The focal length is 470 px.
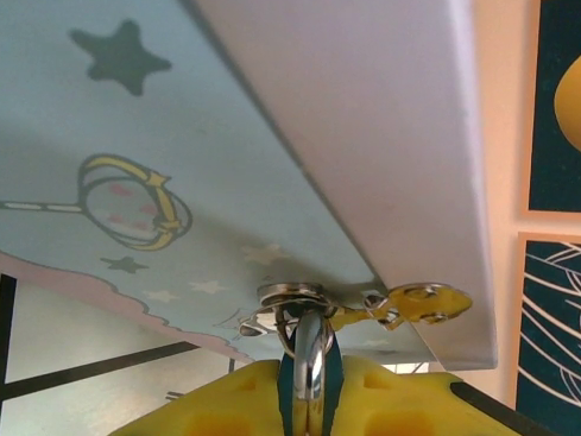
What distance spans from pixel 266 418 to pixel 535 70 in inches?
28.45

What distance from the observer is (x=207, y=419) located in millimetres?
72

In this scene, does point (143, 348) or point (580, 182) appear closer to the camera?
point (143, 348)

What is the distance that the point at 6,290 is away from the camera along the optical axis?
11.0cm

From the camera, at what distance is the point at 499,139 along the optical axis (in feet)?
2.183

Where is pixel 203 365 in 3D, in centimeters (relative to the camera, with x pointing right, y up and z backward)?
(-3.3, -5.6, -17.9)

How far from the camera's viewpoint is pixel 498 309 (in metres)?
0.647

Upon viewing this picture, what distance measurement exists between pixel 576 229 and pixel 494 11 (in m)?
0.339

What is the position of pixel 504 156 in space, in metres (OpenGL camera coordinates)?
(0.305, 0.088, -0.661)

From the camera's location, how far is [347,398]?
0.076m

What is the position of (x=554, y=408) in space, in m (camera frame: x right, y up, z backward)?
(0.349, -0.252, -0.611)

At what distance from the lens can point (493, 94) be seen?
67.4 cm

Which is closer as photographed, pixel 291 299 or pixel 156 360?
pixel 291 299

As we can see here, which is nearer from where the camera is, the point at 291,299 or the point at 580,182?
the point at 291,299

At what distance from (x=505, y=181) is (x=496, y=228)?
0.226ft

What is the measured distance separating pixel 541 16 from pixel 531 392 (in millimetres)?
527

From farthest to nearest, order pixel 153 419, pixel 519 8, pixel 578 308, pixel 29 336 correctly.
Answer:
pixel 519 8 > pixel 578 308 > pixel 29 336 > pixel 153 419

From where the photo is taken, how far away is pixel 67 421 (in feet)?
0.414

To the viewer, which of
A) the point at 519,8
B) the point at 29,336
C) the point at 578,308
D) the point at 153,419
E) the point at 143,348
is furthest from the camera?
the point at 519,8

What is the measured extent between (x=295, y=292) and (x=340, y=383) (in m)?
0.018

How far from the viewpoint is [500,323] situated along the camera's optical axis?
2.116 feet

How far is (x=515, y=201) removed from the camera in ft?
2.133
